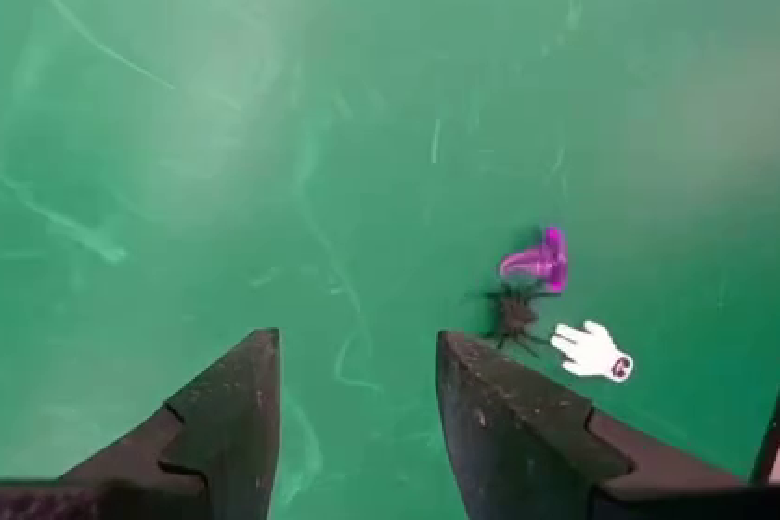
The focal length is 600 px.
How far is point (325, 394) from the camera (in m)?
0.201
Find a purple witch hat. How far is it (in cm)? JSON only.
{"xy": [543, 262], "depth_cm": 22.0}
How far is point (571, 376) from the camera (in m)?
0.235
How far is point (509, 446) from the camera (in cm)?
7.6
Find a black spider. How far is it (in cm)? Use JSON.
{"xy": [513, 298], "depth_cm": 21.9}
